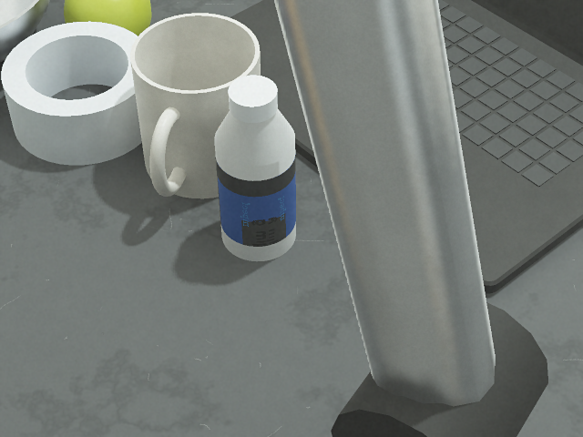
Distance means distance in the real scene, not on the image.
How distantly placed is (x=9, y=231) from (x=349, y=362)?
25.9 cm

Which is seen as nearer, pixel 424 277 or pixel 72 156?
pixel 424 277

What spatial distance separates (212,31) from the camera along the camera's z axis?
0.803m

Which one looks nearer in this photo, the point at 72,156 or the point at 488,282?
the point at 488,282

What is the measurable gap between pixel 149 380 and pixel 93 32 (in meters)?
0.300

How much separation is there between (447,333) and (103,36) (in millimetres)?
466

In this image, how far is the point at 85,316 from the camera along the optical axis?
734 millimetres

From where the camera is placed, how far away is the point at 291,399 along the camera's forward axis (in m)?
0.688

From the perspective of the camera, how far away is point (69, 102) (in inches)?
31.79

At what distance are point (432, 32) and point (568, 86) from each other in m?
0.487

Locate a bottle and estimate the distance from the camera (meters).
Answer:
[256,172], 0.705 meters

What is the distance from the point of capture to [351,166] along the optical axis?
1.432ft

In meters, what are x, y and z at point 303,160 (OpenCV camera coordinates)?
(0.009, -0.043, 0.833)

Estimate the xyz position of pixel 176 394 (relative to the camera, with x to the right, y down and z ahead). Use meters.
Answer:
(-0.070, 0.108, 0.691)

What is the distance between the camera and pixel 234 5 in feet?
3.176

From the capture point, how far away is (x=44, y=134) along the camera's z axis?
815mm

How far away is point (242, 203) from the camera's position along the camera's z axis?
28.60 inches
